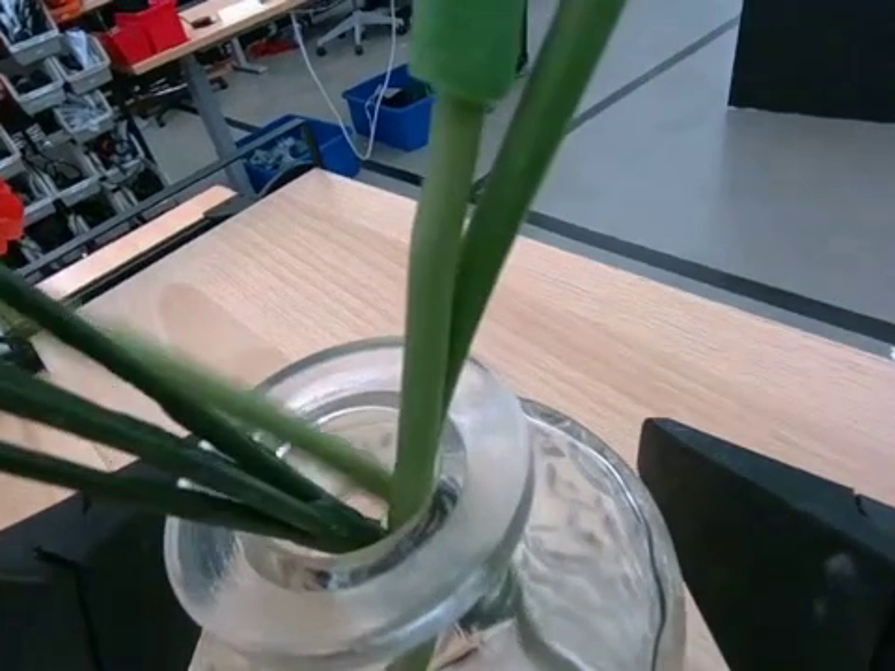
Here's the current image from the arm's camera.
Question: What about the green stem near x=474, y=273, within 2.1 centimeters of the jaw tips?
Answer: no

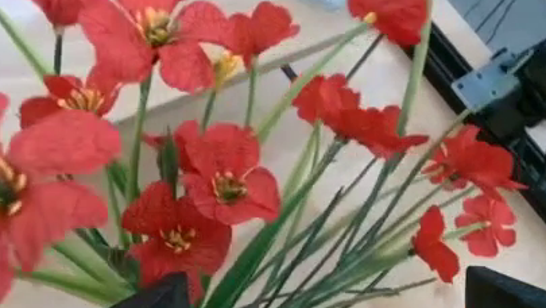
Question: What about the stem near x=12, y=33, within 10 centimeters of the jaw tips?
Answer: no

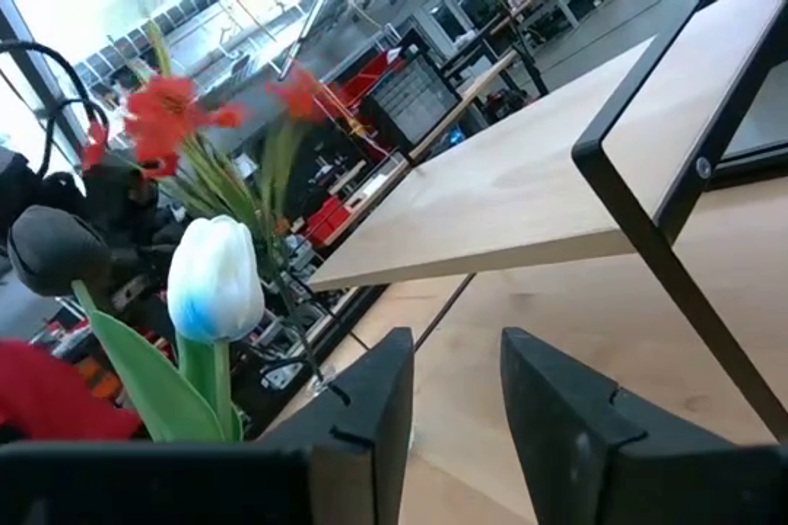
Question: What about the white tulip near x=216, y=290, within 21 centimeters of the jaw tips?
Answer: yes

